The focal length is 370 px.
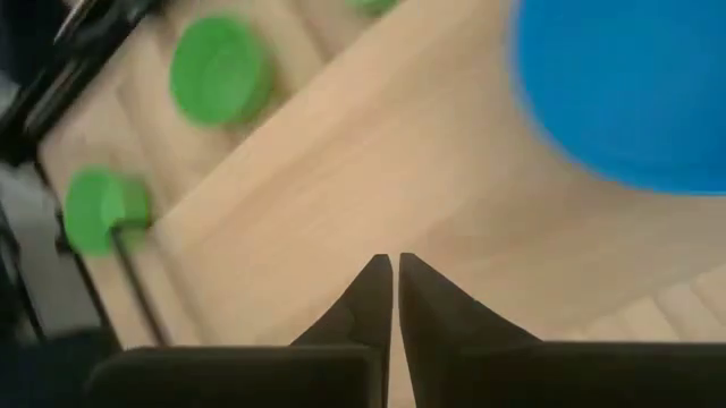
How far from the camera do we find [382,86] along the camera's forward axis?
219 mm

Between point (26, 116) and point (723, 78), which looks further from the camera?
point (26, 116)

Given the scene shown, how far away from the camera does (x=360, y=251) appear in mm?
226

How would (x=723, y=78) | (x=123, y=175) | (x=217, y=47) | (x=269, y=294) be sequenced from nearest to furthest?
(x=723, y=78) < (x=269, y=294) < (x=217, y=47) < (x=123, y=175)

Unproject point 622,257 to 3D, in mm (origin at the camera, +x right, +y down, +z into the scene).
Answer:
(127, 25, 176)

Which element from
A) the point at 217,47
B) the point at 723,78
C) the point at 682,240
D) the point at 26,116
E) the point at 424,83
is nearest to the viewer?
the point at 723,78

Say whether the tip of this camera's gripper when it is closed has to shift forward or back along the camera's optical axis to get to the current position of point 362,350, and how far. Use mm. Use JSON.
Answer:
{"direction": "back", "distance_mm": 74}

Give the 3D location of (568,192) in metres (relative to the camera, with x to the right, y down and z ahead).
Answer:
(0.106, -0.008, 0.185)

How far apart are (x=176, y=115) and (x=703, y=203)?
1.656 feet

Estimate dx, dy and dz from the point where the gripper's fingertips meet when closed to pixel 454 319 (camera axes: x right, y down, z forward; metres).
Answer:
(0.007, 0.002, -0.042)

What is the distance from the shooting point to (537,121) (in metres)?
0.14

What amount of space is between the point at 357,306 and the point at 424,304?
14 millimetres

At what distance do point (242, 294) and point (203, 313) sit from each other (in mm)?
39

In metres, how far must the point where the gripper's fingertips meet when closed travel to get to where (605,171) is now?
0.09

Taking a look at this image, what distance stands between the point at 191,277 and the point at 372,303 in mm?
241

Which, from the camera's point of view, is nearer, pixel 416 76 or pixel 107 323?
pixel 416 76

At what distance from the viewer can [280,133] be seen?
0.805ft

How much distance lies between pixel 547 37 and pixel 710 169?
80 millimetres

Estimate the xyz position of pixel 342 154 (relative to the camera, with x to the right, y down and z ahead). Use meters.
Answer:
(-0.011, -0.033, 0.230)

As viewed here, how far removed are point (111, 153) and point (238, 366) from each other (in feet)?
1.95

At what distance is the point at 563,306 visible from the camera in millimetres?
184

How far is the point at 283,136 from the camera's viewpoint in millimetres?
245

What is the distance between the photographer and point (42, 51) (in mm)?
267

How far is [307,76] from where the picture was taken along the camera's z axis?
391 millimetres

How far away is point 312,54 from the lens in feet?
1.28

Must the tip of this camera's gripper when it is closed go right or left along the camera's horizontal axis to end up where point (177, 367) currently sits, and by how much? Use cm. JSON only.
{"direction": "left", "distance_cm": 2.8}
